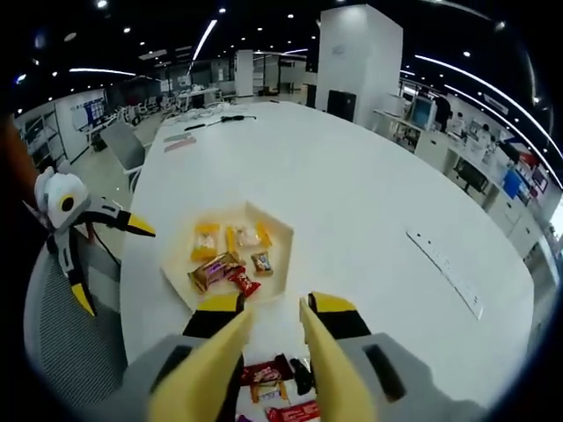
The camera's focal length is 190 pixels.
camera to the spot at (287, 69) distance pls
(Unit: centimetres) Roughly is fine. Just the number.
497
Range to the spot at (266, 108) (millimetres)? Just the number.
1256
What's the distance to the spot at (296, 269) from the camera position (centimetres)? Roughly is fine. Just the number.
29
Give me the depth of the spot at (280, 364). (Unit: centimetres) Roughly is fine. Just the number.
17
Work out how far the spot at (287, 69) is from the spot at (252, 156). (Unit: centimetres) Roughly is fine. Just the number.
650
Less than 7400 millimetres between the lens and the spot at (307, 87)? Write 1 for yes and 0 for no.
1
